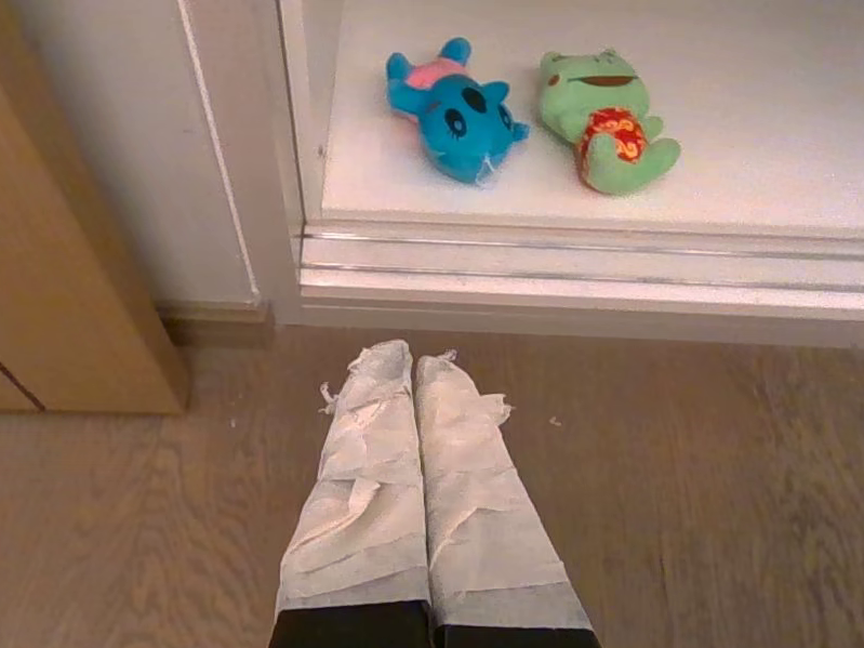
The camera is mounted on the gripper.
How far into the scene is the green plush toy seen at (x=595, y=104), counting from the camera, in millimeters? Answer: Estimated at 790 mm.
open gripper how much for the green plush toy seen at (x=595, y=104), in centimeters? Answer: 10.8 cm
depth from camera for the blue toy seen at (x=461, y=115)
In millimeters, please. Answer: Close to 770 mm.
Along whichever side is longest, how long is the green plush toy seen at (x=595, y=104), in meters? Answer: I'd put the green plush toy seen at (x=595, y=104) at 0.177 m.
